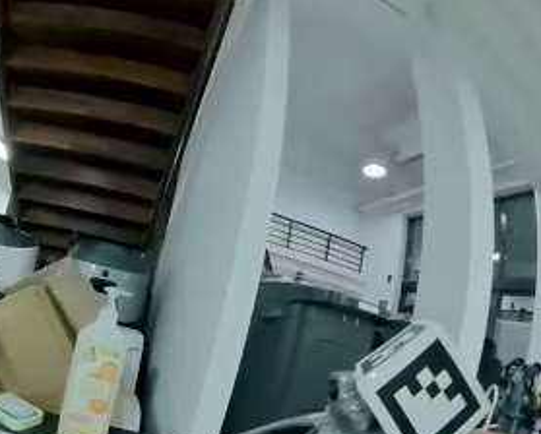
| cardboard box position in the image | (18, 345) |
